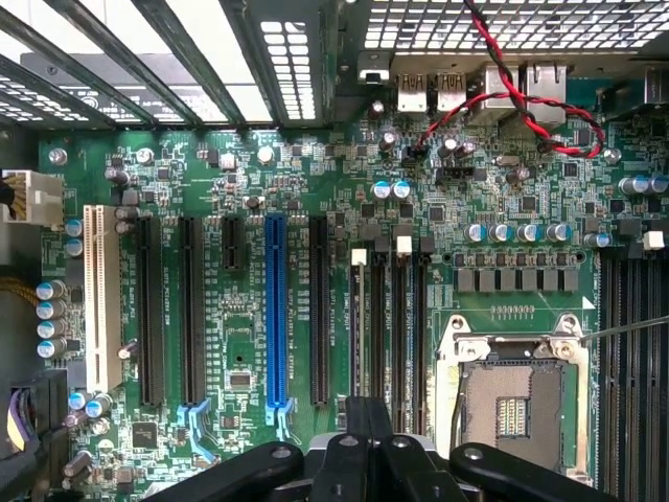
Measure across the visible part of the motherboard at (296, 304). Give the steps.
Actual size ~ 27.2 cm
Edges: (42, 313), (601, 295)
Size in the image = sqrt((601 - 42)**2 + (313 - 295)**2) = 559 px
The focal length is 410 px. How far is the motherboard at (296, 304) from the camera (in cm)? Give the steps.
Depth = focal length * actual size / size in the image = 410 * 27.2 / 559 = 19.9 cm
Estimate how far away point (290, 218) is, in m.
0.202
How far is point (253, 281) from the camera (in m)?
0.202
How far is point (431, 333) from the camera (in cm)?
20.4
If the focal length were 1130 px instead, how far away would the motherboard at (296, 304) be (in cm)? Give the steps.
Depth = focal length * actual size / size in the image = 1130 * 27.2 / 559 = 55.0 cm
